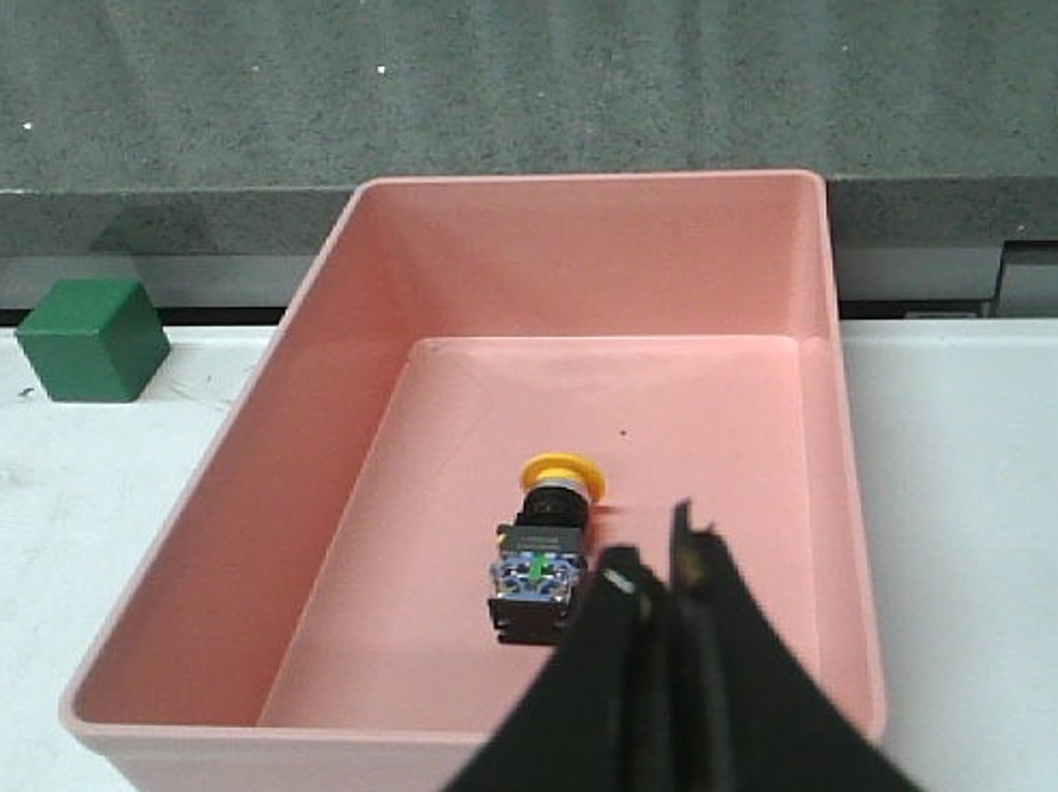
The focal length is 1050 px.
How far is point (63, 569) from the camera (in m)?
0.486
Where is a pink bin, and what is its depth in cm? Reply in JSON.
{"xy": [297, 668], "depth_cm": 42.9}
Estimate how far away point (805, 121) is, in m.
0.588
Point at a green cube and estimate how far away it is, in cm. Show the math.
Pixel: (91, 342)
Edges: (92, 280), (92, 400)
Apparent size = 400 - 280 = 120 px
Physical size ≈ 6.5 cm
Distance from the camera = focal length * physical size / apparent size = 1050 * 6.5 / 120 = 56.9 cm
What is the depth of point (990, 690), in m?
0.407
